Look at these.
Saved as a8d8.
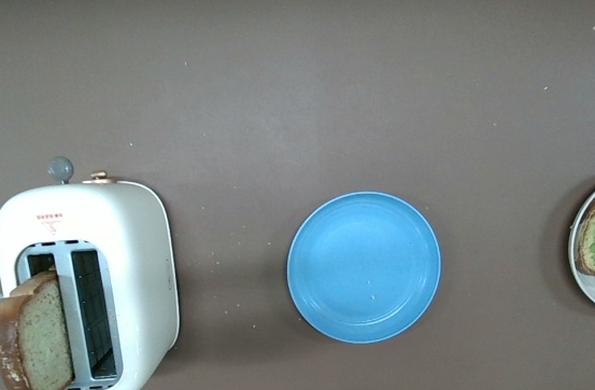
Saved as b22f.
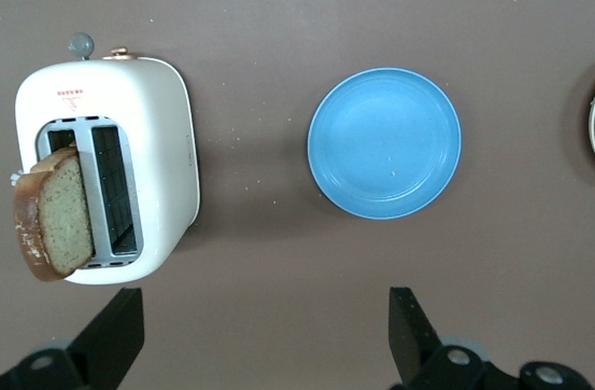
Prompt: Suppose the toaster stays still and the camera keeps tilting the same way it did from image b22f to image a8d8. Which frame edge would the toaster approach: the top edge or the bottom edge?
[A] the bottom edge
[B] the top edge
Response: [A]

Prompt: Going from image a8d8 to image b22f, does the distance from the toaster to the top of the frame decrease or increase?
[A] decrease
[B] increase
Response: [A]

